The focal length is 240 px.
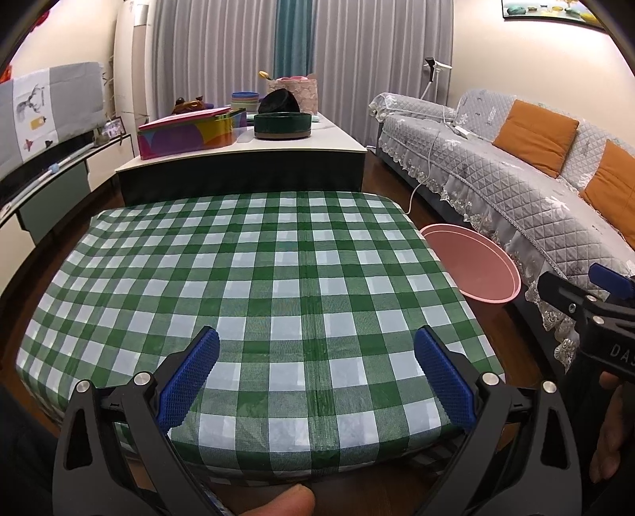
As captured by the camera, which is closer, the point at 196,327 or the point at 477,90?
the point at 196,327

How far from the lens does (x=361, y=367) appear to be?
213mm

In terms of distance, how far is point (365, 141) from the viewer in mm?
2192

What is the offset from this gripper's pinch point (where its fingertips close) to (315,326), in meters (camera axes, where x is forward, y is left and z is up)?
(0.119, 0.003, -0.036)

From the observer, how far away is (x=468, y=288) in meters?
0.54

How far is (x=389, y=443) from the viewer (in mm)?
153

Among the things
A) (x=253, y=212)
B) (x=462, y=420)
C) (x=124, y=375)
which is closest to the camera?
(x=462, y=420)

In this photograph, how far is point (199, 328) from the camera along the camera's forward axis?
9.28 inches

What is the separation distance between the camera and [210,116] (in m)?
0.40

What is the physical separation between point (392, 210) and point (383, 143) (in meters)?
1.39

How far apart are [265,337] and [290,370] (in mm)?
46

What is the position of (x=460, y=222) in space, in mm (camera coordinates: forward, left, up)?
(871, -583, 147)

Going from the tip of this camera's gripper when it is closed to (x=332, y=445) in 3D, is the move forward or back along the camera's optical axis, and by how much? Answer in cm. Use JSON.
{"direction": "forward", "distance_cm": 2.3}

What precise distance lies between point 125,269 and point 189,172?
253mm

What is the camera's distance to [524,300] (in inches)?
21.58

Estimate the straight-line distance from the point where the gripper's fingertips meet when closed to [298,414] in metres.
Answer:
0.11

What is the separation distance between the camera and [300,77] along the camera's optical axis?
830 mm

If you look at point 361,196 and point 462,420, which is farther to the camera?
point 361,196

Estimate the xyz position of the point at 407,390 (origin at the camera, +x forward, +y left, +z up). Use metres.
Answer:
(0.191, -0.083, -0.122)

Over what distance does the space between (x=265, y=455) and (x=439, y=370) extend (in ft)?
0.51

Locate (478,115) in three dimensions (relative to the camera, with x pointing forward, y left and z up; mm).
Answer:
(1292, -1194, 1066)

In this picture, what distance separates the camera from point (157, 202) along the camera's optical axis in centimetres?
46.5

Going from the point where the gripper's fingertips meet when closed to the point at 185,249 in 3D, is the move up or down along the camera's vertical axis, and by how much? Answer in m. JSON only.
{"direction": "up", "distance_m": 0.050}

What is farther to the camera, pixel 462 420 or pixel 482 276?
pixel 482 276

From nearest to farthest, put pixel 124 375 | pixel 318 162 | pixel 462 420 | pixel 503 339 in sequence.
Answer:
pixel 462 420
pixel 124 375
pixel 318 162
pixel 503 339

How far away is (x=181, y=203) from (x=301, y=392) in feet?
1.48

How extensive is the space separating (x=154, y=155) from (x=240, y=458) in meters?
0.59
